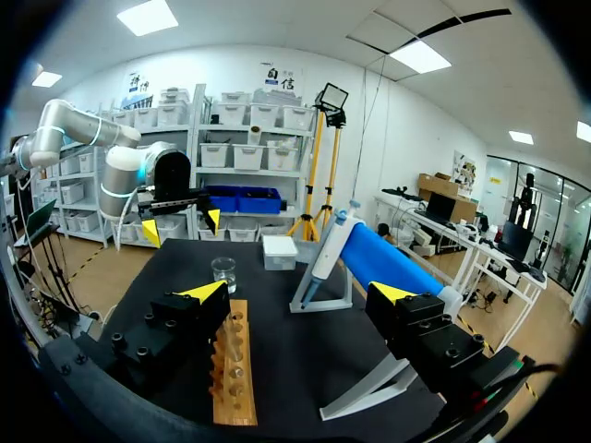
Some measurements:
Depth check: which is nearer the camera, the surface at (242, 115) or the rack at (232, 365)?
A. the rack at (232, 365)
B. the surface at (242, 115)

A

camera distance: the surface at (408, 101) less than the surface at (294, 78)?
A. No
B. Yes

A

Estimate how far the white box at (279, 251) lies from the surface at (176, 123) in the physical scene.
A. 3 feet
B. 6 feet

B

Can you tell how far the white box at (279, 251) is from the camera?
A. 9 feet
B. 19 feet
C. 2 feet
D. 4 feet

C

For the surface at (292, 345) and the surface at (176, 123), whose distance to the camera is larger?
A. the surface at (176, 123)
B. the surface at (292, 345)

A

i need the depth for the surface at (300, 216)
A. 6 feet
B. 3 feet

A

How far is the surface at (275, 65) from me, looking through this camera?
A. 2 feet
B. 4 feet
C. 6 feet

C

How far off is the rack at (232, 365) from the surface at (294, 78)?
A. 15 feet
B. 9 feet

B

